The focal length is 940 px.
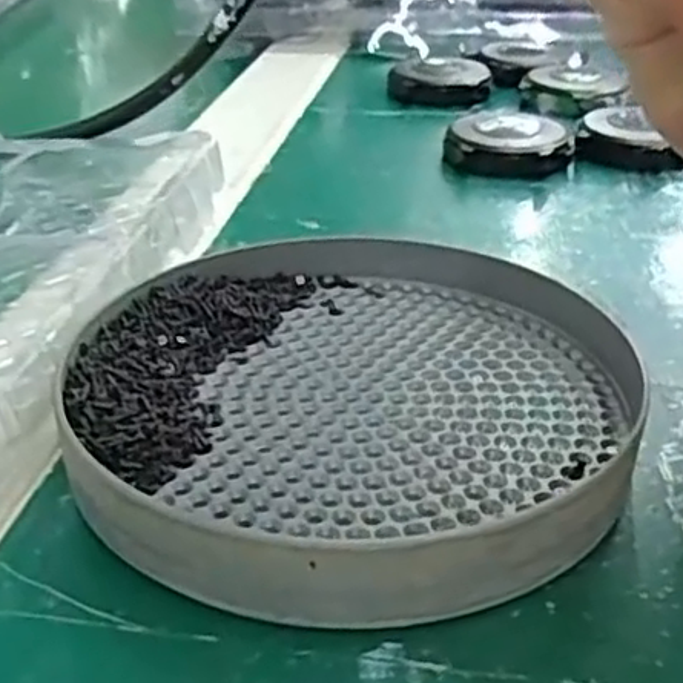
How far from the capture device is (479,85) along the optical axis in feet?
1.352

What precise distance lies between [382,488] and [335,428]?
0.021 m

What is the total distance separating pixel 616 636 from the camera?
14.8cm

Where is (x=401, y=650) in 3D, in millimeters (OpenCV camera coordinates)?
(10, 49, 145)

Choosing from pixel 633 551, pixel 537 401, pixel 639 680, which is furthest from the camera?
pixel 537 401

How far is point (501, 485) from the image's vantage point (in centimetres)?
16.8

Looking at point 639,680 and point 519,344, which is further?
point 519,344

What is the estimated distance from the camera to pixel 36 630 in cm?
14.8

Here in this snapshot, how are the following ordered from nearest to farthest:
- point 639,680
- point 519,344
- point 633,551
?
point 639,680 < point 633,551 < point 519,344

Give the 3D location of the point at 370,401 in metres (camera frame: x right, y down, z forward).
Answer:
(0.006, 0.013, 0.193)

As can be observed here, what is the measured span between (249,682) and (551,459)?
0.071 meters

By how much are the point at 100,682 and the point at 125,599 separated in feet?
0.057

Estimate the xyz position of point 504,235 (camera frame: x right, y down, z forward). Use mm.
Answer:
(51, -32, 296)

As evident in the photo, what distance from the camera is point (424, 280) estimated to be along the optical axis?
0.778ft

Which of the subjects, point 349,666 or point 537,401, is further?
point 537,401

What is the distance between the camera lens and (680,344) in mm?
229

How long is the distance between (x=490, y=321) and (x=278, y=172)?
0.460 feet

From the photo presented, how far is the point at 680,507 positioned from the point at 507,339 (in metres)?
0.056

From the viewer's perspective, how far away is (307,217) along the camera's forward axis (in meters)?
0.303

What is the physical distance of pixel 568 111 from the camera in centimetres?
39.2

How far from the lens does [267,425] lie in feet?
0.609

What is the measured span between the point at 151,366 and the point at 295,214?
0.120m

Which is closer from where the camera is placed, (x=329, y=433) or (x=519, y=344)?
(x=329, y=433)
